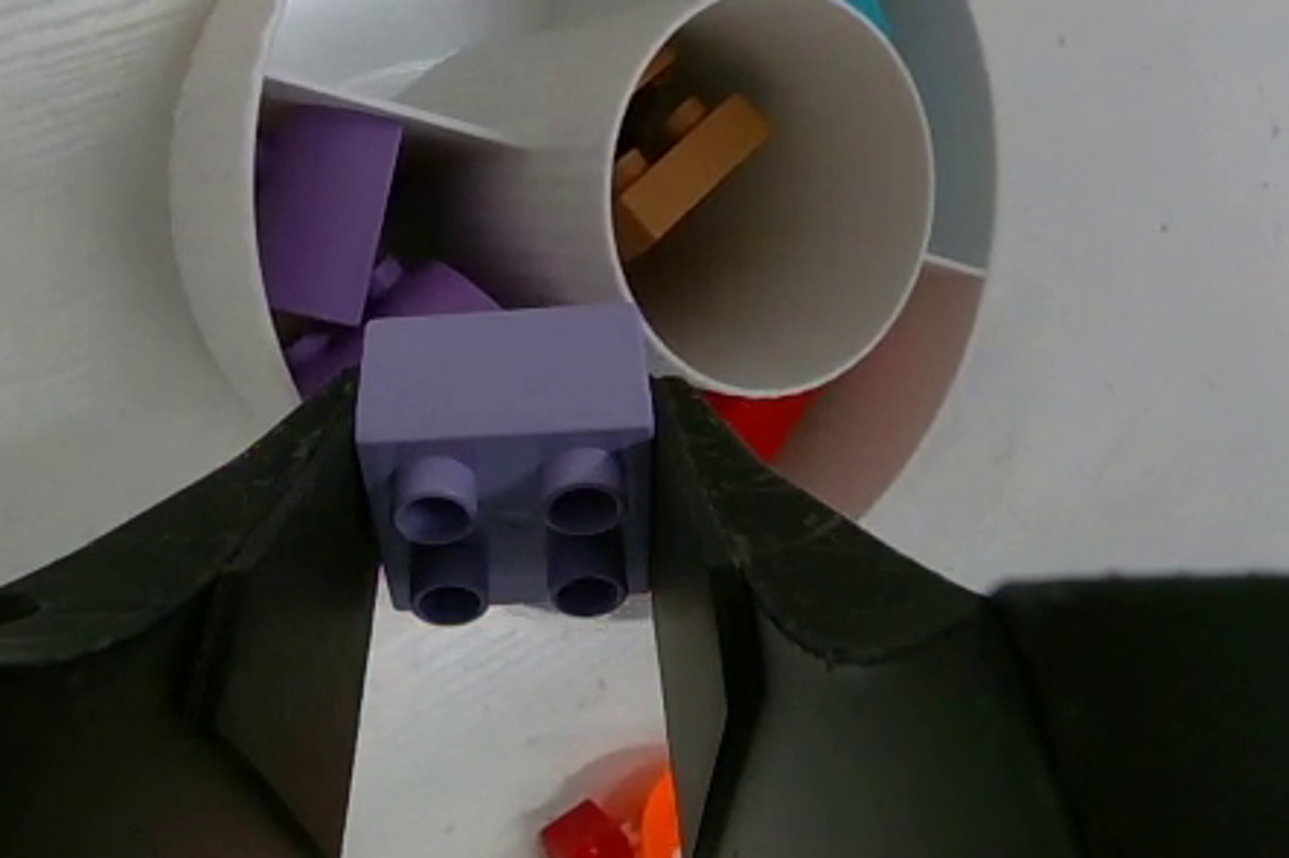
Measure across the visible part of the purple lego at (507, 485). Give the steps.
Real span ~ 3.5 cm
Edges: (498, 313), (514, 601)
Apparent span = sqrt((514 - 498)**2 + (601 - 313)**2) = 288 px
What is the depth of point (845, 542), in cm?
8.8
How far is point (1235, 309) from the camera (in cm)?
41.9
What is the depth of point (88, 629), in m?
0.069
